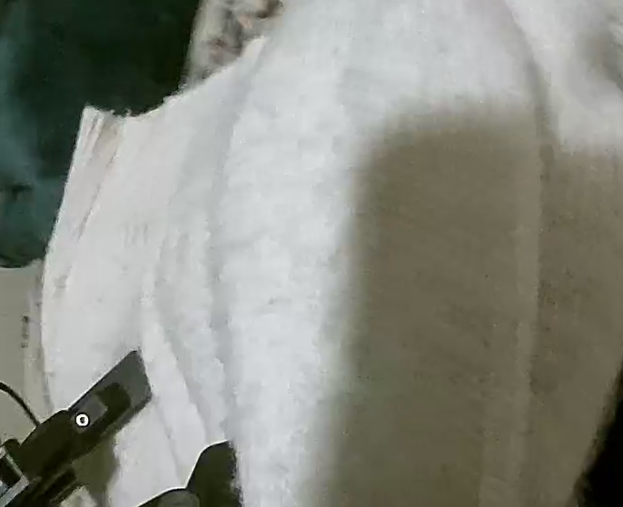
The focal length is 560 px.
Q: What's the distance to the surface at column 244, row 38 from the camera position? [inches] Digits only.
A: 13.1
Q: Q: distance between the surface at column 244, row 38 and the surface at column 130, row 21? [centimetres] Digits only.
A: 14.8
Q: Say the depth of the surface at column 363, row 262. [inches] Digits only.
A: 2.9
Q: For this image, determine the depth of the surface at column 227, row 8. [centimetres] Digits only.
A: 36.1
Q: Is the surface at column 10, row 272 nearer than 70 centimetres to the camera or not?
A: no
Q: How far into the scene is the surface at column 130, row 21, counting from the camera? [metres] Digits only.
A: 0.417
